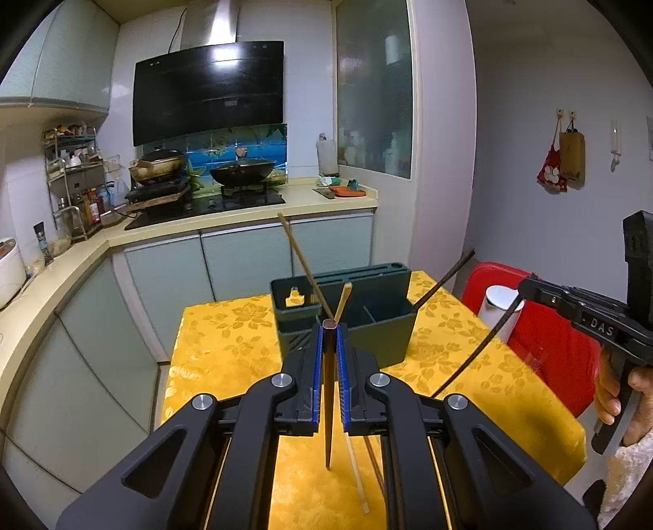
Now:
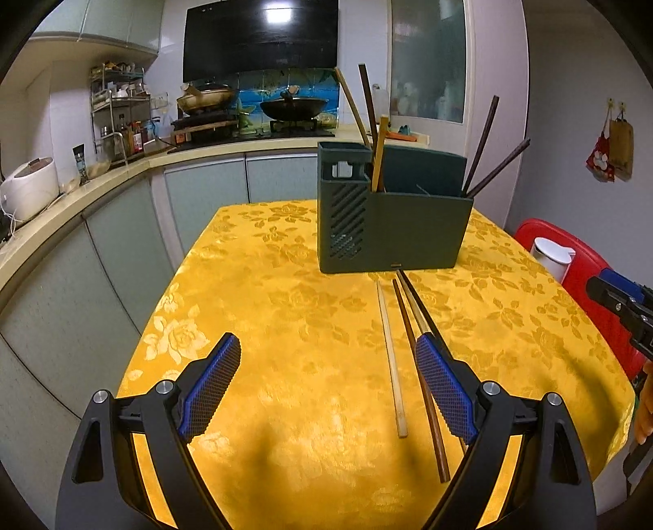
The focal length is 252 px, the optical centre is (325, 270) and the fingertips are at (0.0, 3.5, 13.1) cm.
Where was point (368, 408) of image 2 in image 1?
[340, 498]
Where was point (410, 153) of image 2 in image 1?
[357, 284]
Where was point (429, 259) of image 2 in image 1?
[380, 362]
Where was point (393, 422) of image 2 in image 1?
[359, 505]
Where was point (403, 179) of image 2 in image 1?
[351, 305]
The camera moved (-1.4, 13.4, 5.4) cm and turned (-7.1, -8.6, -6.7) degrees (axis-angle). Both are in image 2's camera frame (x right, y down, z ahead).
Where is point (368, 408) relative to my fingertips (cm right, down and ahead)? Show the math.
Same point in image 1: (340, 498)
Lens distortion: too large to triangulate
Estimated depth ≈ 18.2 cm
Right of the camera ≈ 3.5 cm
Down from the camera ≈ 11.2 cm
From the fingertips = (right, down, depth) - fingertips = (3.5, 11.2, 18.2) - (0.0, 3.5, 13.1) = (3.5, 7.7, 5.1) cm
Between the fingers? no
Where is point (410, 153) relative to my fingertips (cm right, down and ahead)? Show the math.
Same point in image 1: (357, 284)
Lens distortion: too large to triangulate
Estimated depth ≈ 28.5 cm
Right of the camera ≈ 10.9 cm
Down from the camera ≈ -15.1 cm
From the fingertips = (right, down, depth) - fingertips = (10.9, -15.1, 28.5) - (0.0, 3.5, 13.1) = (10.9, -18.6, 15.4) cm
Between the fingers? no
